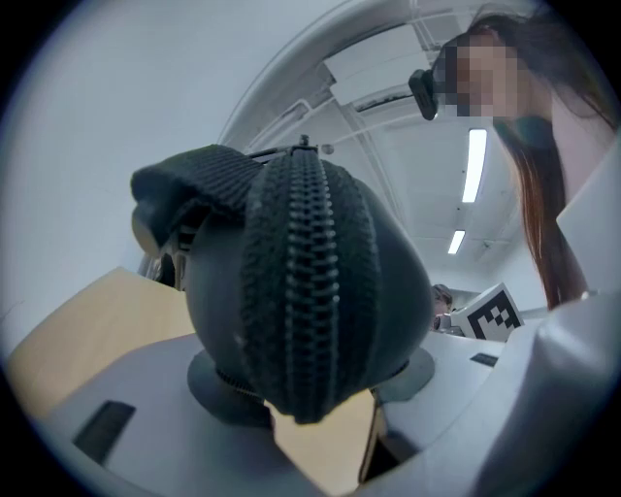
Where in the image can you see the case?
(311, 292)

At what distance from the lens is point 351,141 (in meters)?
2.198

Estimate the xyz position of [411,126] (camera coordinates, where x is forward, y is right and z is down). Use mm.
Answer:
(1558, 1460, -1770)

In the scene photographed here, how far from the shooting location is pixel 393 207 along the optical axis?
3218mm

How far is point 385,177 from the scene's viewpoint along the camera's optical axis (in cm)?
257.9

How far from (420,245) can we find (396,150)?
9.919 ft

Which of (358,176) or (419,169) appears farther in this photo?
(358,176)

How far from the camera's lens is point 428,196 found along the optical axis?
8.305ft

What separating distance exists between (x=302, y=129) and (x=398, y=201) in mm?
2533

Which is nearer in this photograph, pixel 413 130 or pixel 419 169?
pixel 413 130

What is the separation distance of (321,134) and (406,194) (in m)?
2.122

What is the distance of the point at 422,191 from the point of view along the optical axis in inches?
98.53

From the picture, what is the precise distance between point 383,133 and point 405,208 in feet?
6.142

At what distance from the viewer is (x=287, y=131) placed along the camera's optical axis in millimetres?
1703

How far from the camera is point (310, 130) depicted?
2250 mm

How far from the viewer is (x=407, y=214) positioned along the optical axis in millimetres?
3242

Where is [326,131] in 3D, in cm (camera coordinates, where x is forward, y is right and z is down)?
(219.1, 23.7, -202.0)

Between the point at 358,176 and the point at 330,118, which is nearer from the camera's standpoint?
the point at 330,118
